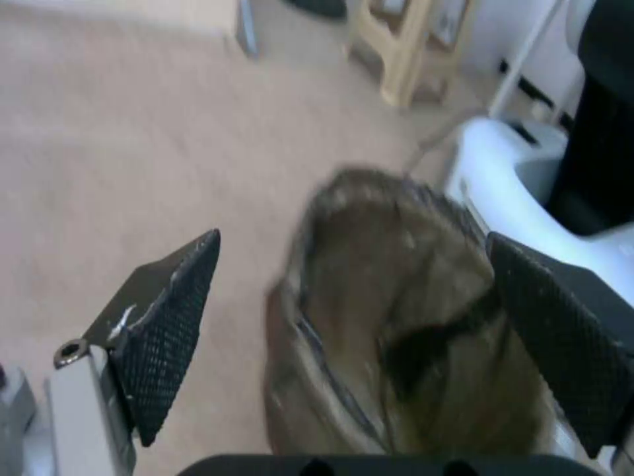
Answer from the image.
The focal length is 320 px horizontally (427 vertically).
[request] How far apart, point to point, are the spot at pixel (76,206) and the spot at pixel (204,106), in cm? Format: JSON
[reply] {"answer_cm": 36.7}
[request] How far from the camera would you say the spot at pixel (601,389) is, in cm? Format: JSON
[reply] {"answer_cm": 7.3}
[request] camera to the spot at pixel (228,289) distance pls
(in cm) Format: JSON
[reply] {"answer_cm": 54.0}
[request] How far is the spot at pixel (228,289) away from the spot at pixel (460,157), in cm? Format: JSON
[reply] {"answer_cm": 49.6}
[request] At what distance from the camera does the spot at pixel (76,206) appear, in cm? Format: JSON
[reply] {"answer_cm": 53.0}
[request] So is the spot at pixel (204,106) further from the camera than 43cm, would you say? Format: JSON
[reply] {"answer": true}
